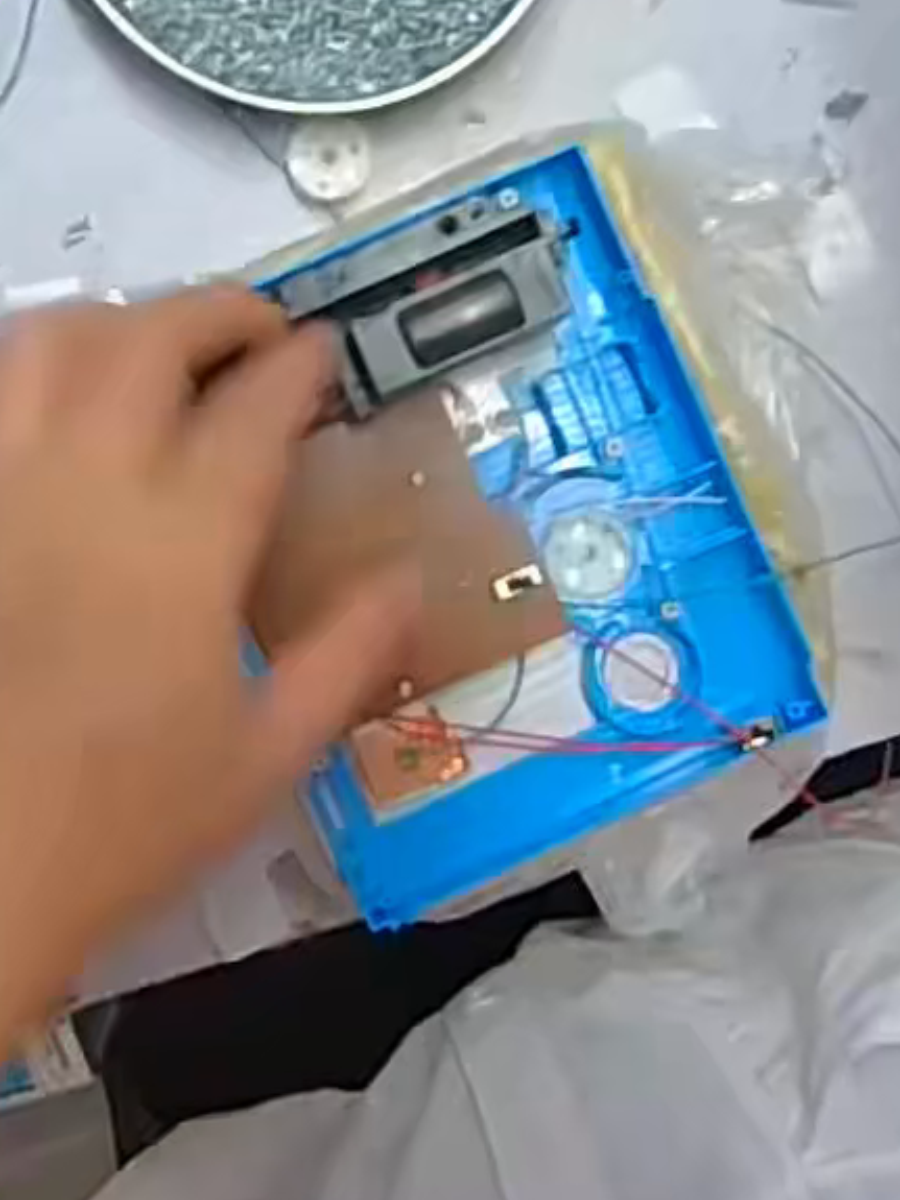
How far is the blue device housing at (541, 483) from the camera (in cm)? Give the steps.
Opposite edges: (369, 219), (624, 826)
Real size ≈ 16.7 cm
Size in the image = √((624 − 369)² + (826 − 219)²) = 658 px
Focal length ≈ 1300 px
Distance from the camera = focal length × real size / size in the image = 1300 × 16.7 / 658 = 33.0 cm
